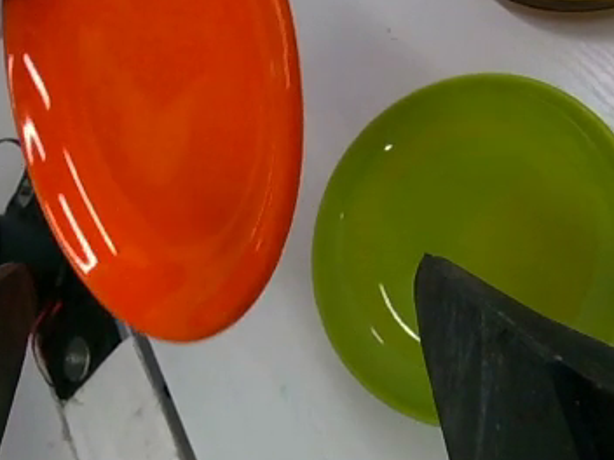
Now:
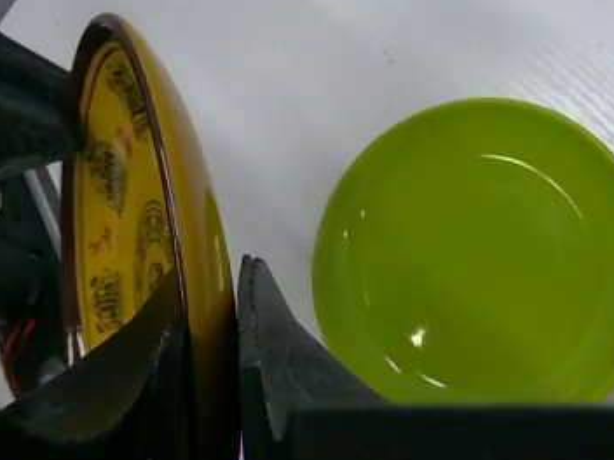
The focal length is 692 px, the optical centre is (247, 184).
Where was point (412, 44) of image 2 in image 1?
[415, 21]
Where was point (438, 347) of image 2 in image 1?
hidden
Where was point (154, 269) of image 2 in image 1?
moved
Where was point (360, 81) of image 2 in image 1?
[363, 60]
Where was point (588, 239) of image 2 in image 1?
[584, 217]
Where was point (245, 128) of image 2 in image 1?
hidden
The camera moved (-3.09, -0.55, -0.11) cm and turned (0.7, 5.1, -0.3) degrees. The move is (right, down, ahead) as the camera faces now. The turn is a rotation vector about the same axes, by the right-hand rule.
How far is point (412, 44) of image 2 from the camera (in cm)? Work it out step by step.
Same point in image 1: (415, 21)
Lens distortion: small
With the camera's turn undone = (415, 21) rotated by (-0.7, -5.1, 0.3) degrees = (351, 33)
Disparity in x = 351 − 412 = -61 px
Pixels from centre = 351 − 247 = 104 px
Depth = (focal length × move right − pixels from centre × move ahead) ÷ disparity = (692 × (-3.09) − 104 × (-0.11)) ÷ (-61) = (-2138.28 − (-11.44)) ÷ (-61) = -2126.84 ÷ (-61) = 34.9 cm
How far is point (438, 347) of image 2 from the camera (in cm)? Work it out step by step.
Same point in image 1: hidden, so can't triangulate
Depth by eye ≈ 30.1 cm
